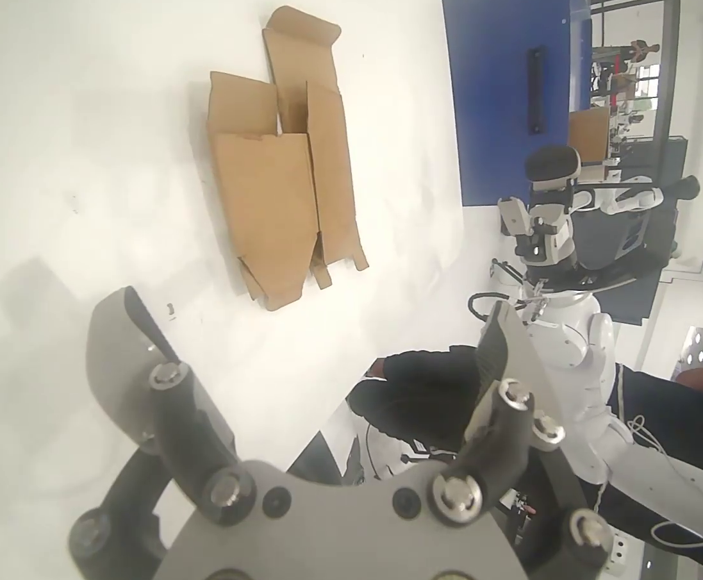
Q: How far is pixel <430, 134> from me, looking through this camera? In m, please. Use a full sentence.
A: Pixel <430, 134> appears at a camera distance of 0.448m.
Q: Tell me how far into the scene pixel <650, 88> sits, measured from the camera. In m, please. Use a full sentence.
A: From the lens, pixel <650, 88> is about 4.010m away.
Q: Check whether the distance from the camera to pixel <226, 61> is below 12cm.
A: No.
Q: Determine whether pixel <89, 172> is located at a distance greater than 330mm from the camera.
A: No.
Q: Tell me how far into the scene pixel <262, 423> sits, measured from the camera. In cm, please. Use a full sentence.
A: Relative to the camera, pixel <262, 423> sits at a depth of 27.3cm.
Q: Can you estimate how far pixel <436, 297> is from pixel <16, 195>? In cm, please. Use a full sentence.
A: distance from pixel <16, 195> to pixel <436, 297> is roughly 220.8cm
